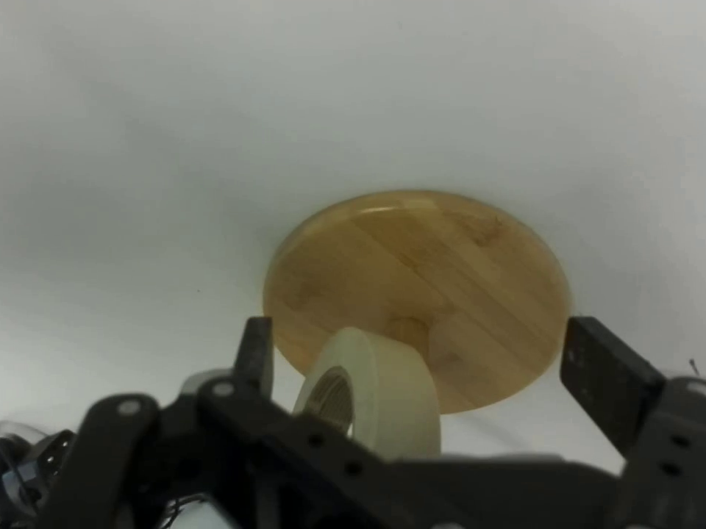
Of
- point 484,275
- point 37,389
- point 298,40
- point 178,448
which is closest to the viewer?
point 178,448

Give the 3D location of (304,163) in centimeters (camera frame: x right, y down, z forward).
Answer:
(-2.3, -4.7, 25.1)

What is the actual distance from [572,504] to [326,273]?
0.649 feet

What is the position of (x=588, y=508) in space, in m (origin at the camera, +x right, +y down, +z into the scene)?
(0.037, 0.038, 0.087)

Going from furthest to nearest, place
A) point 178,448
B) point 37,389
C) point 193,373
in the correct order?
point 37,389, point 193,373, point 178,448

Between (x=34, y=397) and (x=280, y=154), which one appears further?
(x=34, y=397)

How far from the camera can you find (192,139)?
0.248 metres

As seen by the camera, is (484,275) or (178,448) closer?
(178,448)

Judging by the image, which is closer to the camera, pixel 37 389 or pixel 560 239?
pixel 560 239

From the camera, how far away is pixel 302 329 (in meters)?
0.308

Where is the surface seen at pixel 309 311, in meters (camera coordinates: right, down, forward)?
(-0.024, 0.026, 0.297)

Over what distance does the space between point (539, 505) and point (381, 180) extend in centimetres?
18.4

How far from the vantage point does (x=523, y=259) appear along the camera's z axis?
0.260 metres

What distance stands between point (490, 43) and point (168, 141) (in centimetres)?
14.7

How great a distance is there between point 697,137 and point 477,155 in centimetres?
8.4

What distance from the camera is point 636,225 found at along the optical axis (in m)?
0.258

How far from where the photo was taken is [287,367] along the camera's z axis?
35.4 centimetres

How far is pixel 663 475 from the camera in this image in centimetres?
8.7

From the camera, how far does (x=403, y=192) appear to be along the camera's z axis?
254 mm

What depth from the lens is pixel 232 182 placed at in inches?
10.29

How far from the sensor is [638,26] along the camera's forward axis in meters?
0.202

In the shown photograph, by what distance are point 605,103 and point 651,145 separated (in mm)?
29

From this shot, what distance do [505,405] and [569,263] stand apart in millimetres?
122
